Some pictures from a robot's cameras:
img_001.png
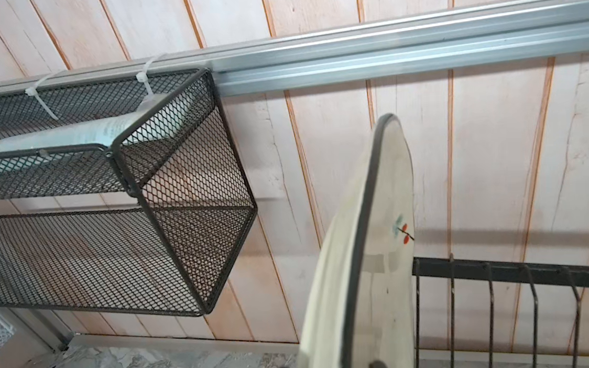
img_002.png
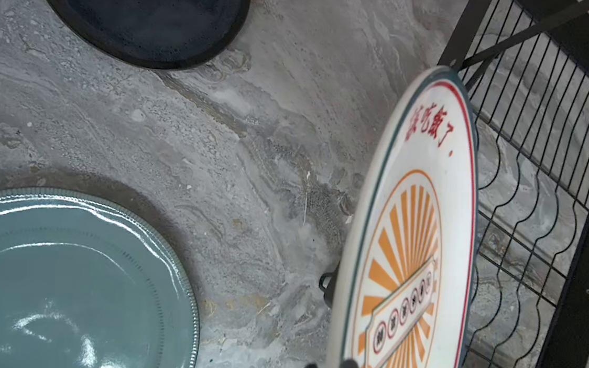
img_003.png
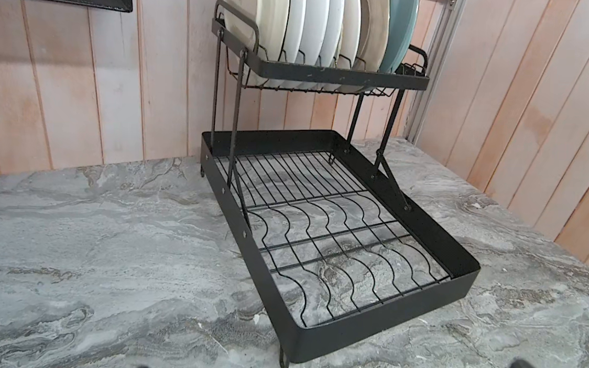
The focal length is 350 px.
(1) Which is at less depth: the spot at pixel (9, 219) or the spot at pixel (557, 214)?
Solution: spot at pixel (9, 219)
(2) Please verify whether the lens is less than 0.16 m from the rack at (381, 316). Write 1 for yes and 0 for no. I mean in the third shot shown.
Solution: 0
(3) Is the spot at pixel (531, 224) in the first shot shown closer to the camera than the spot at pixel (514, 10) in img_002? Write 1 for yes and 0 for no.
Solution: 1
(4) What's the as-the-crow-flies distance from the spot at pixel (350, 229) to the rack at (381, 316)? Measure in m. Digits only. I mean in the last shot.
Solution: 0.207
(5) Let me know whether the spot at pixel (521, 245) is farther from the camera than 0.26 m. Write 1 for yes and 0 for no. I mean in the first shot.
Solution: 1
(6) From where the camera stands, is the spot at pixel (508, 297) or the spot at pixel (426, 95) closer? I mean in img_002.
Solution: spot at pixel (426, 95)
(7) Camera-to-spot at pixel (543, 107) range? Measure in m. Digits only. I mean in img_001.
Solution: 0.272
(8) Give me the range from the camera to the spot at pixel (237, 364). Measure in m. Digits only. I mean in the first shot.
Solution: 0.505
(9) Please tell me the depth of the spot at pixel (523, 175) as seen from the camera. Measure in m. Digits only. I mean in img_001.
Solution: 0.307
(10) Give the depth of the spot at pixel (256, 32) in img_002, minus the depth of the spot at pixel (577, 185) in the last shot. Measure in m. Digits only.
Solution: -0.331
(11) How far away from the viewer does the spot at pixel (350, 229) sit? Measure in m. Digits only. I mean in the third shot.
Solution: 0.579
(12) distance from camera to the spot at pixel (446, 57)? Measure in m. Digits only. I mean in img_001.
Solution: 0.228
